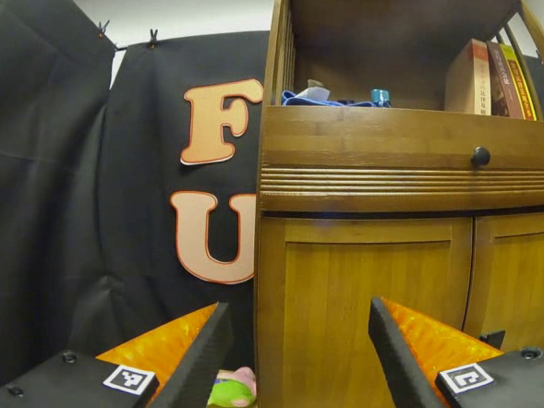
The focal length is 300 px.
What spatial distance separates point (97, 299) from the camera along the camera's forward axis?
0.78 meters

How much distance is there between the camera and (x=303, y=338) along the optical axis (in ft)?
1.14

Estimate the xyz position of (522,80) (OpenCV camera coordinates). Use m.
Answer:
(0.555, -0.295, 0.424)

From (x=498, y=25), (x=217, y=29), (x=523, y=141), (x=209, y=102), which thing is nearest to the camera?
(x=523, y=141)

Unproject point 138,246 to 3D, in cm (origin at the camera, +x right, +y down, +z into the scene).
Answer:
(-43.7, 16.8, 89.0)

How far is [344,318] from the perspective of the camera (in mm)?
345

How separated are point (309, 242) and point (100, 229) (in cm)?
76.5

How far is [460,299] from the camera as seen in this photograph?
0.32m

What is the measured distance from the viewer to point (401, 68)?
0.72m

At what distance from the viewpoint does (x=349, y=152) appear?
1.128ft

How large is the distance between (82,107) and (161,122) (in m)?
0.29

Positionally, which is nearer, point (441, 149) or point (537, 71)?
point (441, 149)

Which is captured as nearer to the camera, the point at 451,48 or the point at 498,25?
the point at 498,25

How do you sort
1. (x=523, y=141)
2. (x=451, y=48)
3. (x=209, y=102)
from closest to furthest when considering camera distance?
(x=523, y=141), (x=451, y=48), (x=209, y=102)

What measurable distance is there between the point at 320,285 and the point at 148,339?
0.27 m

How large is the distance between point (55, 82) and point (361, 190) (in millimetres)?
923

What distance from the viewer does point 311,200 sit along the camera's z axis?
34.4 cm

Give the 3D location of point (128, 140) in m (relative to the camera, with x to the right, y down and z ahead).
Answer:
(-0.490, -0.228, 0.899)

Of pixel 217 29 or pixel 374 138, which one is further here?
pixel 217 29

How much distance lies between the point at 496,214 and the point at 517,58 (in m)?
0.50

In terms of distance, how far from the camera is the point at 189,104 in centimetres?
90.9

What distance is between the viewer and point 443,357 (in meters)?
0.08

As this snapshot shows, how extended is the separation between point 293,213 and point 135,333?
86.0cm
